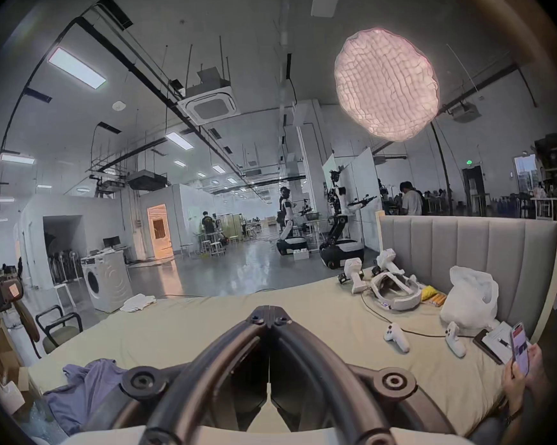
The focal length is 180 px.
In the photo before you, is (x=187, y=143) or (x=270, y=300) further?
(x=187, y=143)

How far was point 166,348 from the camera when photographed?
54.6 centimetres

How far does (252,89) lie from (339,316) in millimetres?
6473

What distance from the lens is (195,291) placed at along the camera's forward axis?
2.607m

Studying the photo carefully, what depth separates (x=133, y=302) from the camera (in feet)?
3.211

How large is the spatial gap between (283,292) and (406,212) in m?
2.943

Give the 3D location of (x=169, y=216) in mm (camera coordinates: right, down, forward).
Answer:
(-4482, -258, 6592)

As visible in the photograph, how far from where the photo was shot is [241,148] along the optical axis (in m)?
8.395

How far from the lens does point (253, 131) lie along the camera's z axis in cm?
745.8

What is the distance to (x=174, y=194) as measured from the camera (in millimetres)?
6577

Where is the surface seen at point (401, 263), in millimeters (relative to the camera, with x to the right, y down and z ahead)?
(737, 237, 913)

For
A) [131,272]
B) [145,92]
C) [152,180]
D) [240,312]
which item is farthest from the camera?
[152,180]

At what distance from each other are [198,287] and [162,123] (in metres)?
6.026

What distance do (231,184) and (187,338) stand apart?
307.12 inches

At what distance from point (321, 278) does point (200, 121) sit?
3827mm

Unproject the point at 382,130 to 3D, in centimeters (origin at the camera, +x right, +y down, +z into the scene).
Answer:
(80.7, -71.2, 114.5)

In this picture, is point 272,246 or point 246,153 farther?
point 246,153

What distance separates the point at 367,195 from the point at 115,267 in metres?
4.045

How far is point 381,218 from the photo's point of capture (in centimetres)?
113.3

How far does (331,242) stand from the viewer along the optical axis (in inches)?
112.25

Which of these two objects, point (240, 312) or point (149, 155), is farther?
point (149, 155)

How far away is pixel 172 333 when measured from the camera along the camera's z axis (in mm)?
672

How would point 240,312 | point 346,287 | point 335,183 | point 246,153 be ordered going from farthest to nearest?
point 246,153 > point 335,183 > point 346,287 > point 240,312
